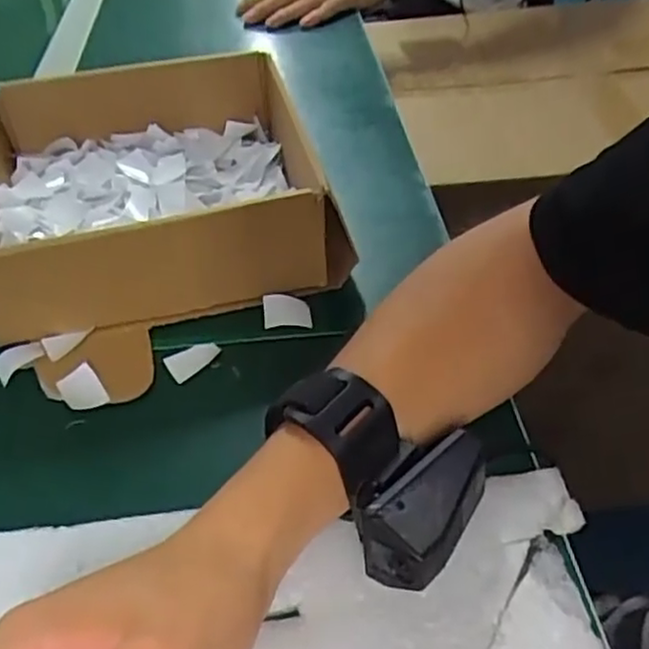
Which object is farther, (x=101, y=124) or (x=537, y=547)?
(x=101, y=124)

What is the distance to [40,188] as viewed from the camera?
457 millimetres

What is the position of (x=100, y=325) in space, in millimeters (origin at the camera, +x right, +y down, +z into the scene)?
(-132, 1, 400)

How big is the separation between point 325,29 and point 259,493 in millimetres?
601

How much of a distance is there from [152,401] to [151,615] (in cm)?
17.4

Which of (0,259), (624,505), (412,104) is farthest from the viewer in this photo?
(624,505)

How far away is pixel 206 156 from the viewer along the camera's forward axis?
51.3 cm

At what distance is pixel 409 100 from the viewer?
0.759 m

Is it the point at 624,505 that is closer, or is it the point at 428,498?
the point at 428,498

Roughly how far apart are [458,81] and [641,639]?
59.5 cm

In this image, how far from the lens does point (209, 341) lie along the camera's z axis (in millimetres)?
395

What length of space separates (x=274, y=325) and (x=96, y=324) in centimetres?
10.4

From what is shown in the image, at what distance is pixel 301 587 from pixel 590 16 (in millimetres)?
831

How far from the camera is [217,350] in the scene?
1.277ft

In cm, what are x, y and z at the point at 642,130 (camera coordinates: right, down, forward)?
(14.7, -9.0, 31.5)

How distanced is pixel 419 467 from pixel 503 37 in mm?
735

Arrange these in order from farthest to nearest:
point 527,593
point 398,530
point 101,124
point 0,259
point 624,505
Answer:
1. point 624,505
2. point 101,124
3. point 0,259
4. point 527,593
5. point 398,530

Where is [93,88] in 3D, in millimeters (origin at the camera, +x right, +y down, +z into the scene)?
(-171, -175, 499)

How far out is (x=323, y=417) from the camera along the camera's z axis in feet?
0.902

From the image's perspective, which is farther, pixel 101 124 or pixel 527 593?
pixel 101 124

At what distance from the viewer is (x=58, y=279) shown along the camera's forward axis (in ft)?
1.208

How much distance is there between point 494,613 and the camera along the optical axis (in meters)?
0.275

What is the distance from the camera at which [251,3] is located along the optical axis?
72.0 cm
